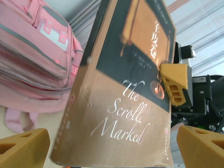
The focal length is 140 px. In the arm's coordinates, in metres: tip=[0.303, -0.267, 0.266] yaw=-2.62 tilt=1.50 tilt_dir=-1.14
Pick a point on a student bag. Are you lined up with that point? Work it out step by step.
Student bag: at (31, 63)
Going straight down, the gripper lands at: (105, 136)
Offset right in the picture: about -0.073 m
Offset up in the picture: about 0.220 m
Picture right, in the arm's axes = (cos(yaw), sin(yaw)) = (cos(-2.62), sin(-2.62)) = (-0.867, -0.498)
Picture up, in the arm's axes = (-sin(yaw), cos(yaw)) = (0.498, -0.867)
Move = offset right * picture right + offset up * picture up = -0.073 * (-0.867, -0.498) + 0.220 * (0.498, -0.867) = (0.173, -0.154) m
Target = tip + move = (0.303, -0.267) + (0.173, -0.154) = (0.476, -0.421) m
Distance to move = sqrt(0.173^2 + (-0.154)^2) = 0.232 m
Lined up (within 0.02 m)? 0.232 >= 0.02, so no
